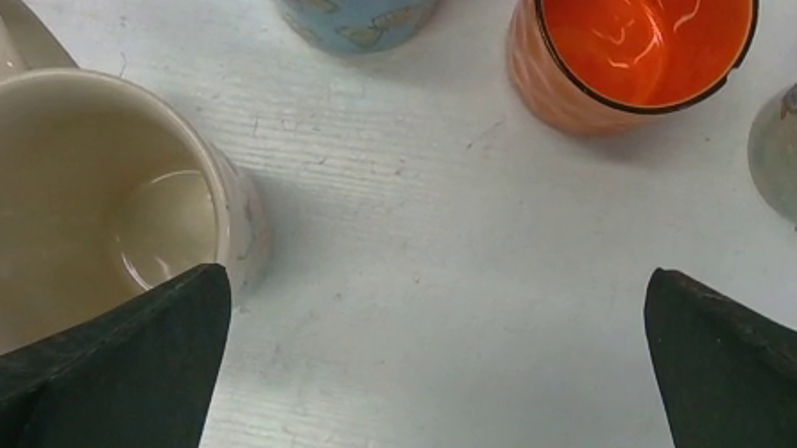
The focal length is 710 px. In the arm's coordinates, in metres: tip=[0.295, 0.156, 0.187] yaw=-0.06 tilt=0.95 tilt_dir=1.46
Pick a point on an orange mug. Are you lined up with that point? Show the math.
Orange mug: at (636, 15)
Where the gripper would land, going straight down: (416, 266)
Offset right in the picture ≈ 0.106 m
Offset up in the picture ≈ 0.122 m
Picture right, in the arm's axes = (cos(yaw), sin(yaw)) = (cos(-0.06), sin(-0.06)) = (0.998, -0.060)
Picture up, in the arm's axes = (-sin(yaw), cos(yaw)) = (0.060, 0.998)
Move = offset right × picture right + offset up × picture up = 0.106 × (0.998, -0.060) + 0.122 × (0.060, 0.998) = (0.113, 0.115) m
Target = tip + move = (0.295, 0.156) + (0.113, 0.115) = (0.408, 0.271) m
Distance to move = √(0.113² + 0.115²) = 0.161 m
Lined up (within 0.02 m)? 0.161 ≥ 0.02, so no
